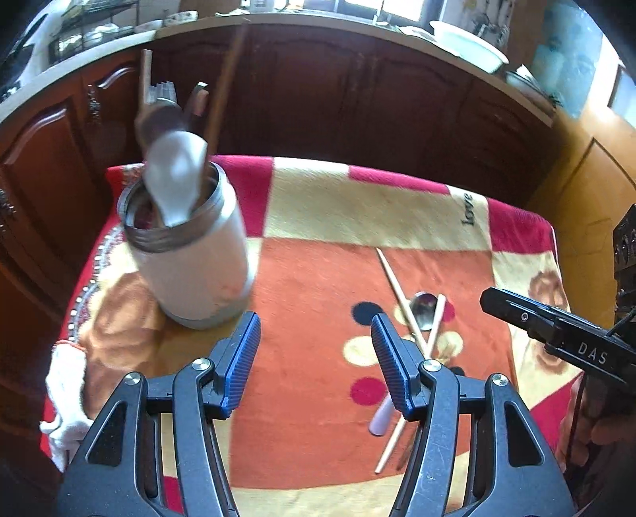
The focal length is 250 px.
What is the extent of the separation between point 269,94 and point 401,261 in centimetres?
82.7

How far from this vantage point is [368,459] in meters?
0.162

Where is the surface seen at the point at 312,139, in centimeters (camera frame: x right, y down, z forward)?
(-0.9, -49.7, 92.0)

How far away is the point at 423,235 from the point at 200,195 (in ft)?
0.904

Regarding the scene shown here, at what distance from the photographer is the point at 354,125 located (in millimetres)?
850

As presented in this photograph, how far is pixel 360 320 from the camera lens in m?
0.245

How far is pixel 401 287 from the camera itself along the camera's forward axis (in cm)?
27.4

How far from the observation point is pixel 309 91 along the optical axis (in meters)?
0.746

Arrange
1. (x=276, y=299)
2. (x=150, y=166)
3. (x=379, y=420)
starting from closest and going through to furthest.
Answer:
(x=150, y=166) → (x=379, y=420) → (x=276, y=299)

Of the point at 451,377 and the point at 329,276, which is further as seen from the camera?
the point at 329,276

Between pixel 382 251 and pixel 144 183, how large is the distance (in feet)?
0.873

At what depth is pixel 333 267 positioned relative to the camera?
278 millimetres

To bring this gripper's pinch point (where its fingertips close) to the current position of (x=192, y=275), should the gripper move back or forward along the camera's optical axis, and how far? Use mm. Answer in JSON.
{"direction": "forward", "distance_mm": 26}

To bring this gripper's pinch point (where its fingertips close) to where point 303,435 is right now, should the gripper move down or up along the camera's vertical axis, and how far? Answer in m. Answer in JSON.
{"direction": "down", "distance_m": 0.116}

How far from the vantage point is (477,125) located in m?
0.739

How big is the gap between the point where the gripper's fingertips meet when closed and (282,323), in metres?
0.110

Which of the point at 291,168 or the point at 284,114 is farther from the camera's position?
the point at 284,114

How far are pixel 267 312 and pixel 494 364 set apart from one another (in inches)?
11.06

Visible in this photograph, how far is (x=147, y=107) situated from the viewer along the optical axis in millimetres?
120

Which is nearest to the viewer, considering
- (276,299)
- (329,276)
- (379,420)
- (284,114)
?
(379,420)

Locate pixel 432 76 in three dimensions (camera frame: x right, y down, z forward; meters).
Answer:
(0.426, -0.665, 0.626)

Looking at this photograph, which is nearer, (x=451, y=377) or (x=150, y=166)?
(x=451, y=377)

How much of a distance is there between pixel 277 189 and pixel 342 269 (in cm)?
12.5

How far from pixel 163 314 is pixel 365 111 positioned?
0.919m

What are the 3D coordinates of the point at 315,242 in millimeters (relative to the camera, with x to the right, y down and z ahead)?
(0, -21, 292)

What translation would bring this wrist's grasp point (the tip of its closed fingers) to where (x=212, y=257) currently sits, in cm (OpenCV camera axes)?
(-7.0, -3.7, 2.8)

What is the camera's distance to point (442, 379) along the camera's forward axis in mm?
68
